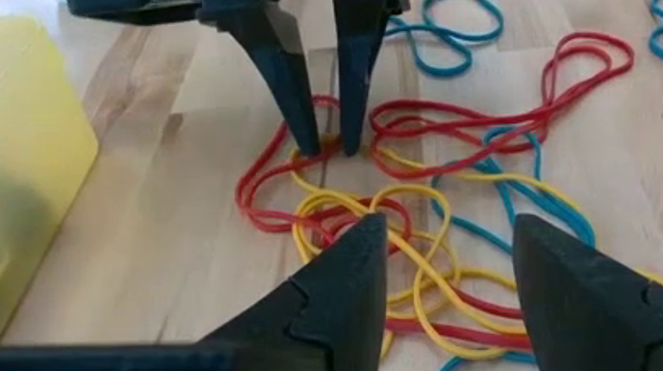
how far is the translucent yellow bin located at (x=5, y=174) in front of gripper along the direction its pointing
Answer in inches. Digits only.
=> 3.3
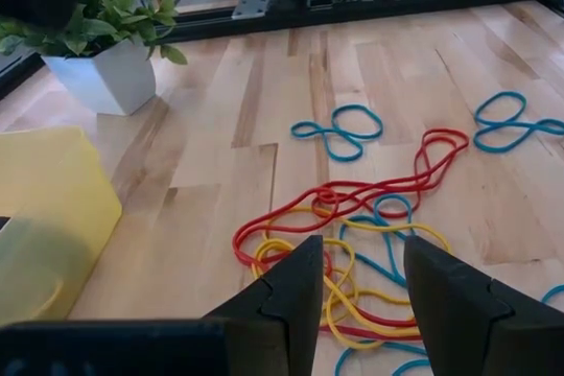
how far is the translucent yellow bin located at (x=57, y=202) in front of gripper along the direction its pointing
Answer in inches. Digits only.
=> 3.2
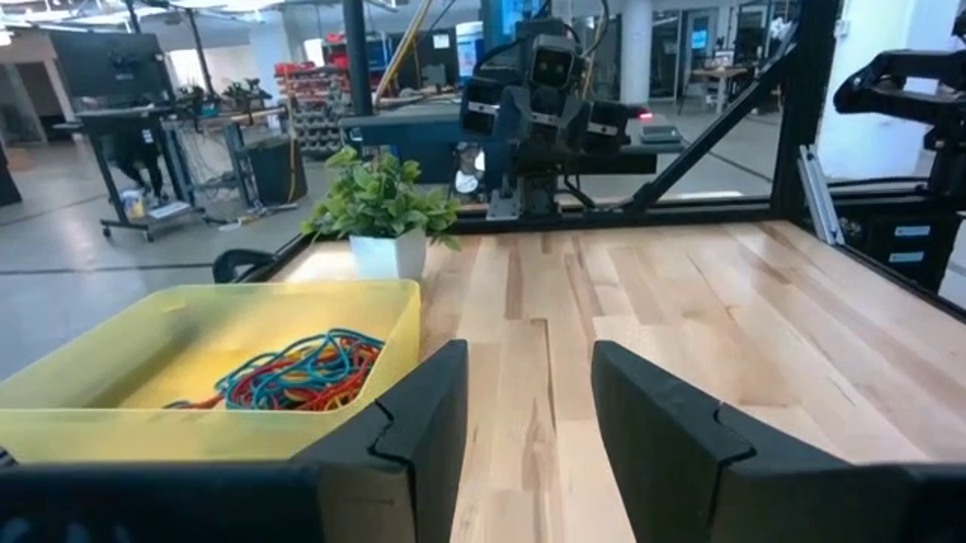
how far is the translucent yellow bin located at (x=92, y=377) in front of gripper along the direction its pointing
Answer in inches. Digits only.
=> 7.4
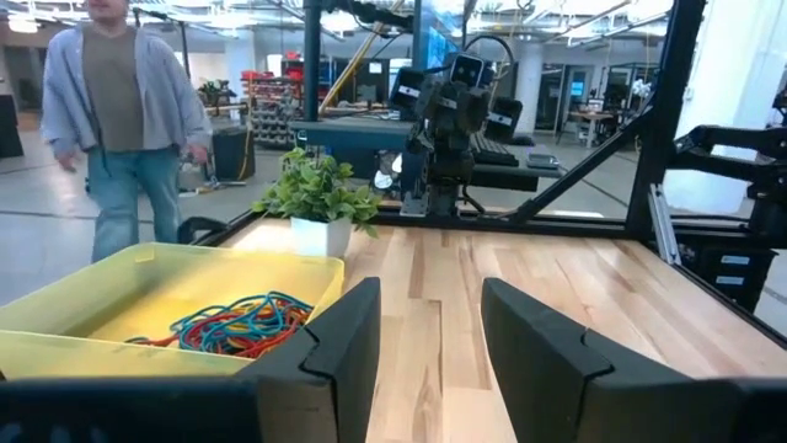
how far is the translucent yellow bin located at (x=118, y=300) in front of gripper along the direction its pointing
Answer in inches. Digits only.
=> 9.4
